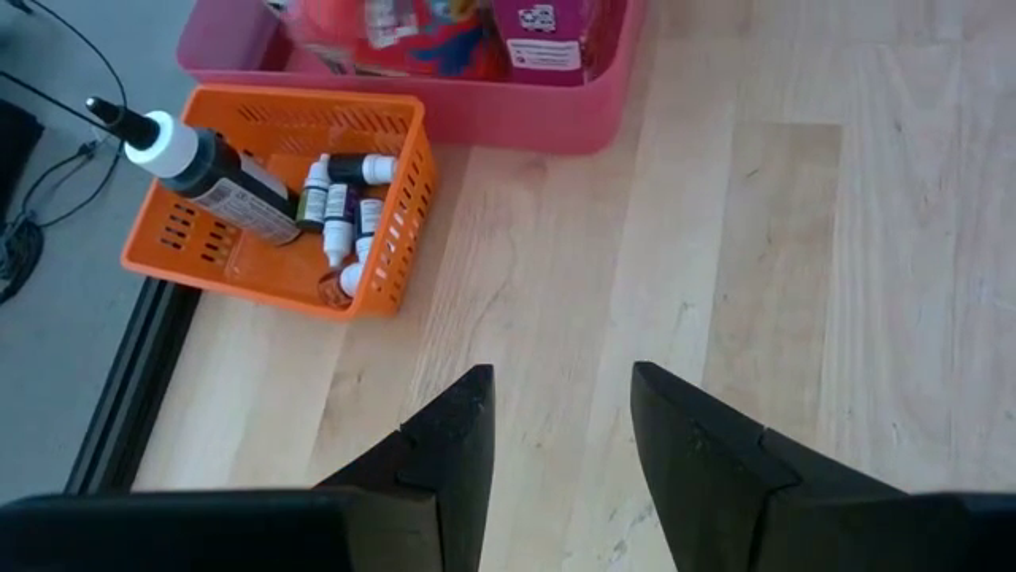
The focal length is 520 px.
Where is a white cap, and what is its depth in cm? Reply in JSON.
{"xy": [164, 159], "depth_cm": 22.9}
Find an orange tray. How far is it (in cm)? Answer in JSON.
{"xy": [283, 124], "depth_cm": 29.6}
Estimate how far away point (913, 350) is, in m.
0.21
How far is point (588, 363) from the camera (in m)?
0.25
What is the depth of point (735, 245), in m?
0.24
